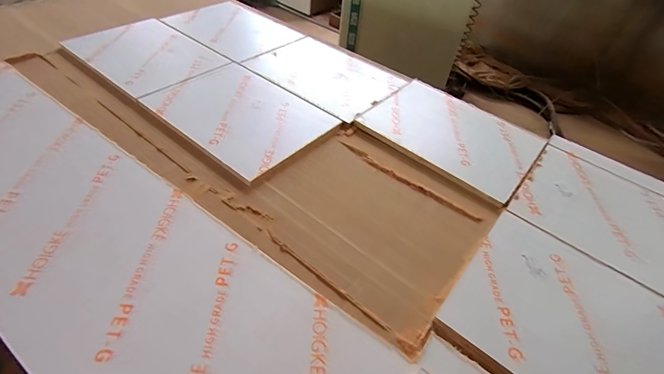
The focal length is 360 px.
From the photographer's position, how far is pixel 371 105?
3.628 ft

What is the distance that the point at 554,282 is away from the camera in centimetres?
70.5

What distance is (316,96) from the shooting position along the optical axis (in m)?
1.119

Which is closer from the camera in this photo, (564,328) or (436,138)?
(564,328)

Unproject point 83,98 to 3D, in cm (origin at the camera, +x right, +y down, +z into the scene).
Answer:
(-69.5, -24.7, 101.5)

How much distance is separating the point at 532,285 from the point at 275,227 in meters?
0.519

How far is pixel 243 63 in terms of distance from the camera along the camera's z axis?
122.2 cm

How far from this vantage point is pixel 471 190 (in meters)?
0.885

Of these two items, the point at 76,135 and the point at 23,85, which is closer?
the point at 76,135

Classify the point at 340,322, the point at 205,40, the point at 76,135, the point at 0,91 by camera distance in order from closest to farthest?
the point at 340,322 → the point at 76,135 → the point at 0,91 → the point at 205,40

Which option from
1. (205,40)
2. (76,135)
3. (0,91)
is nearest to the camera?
(76,135)

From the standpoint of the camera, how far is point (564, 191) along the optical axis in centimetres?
89.8

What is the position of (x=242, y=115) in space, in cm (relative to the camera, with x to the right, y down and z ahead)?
(-25.4, -20.1, 103.0)

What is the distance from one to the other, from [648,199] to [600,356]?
50.1 cm

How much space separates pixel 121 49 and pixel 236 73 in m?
0.475

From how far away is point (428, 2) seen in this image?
93.19 inches

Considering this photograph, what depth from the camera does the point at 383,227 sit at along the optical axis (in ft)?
2.647

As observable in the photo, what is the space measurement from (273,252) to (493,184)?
22.00 inches

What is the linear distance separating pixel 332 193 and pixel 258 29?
87.1cm

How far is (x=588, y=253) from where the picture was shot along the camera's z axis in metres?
0.766

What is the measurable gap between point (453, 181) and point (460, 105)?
0.349 meters

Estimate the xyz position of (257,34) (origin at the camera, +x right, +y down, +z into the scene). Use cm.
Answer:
(-28.2, -58.0, 137.9)

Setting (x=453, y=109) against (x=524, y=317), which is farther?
(x=453, y=109)
